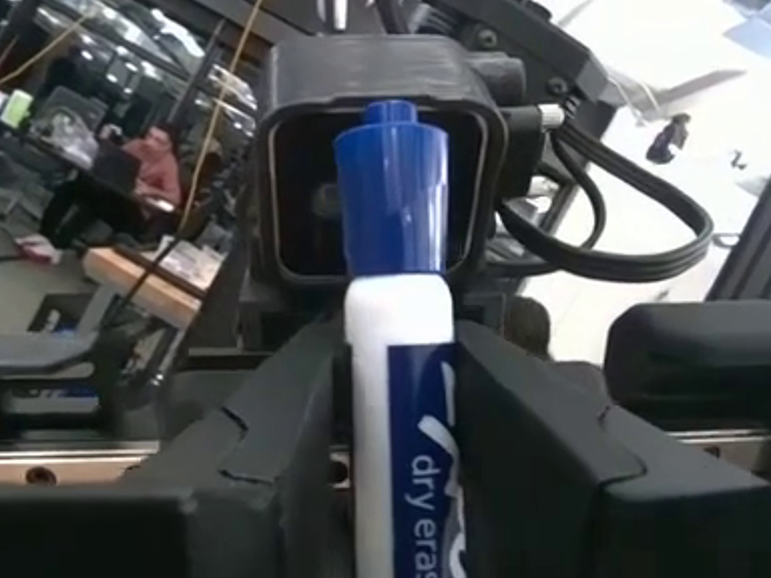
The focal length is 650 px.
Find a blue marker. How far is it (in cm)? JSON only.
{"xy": [394, 153], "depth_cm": 10.1}
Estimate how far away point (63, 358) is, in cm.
12.7
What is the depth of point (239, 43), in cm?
436.0
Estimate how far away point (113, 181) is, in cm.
409.7
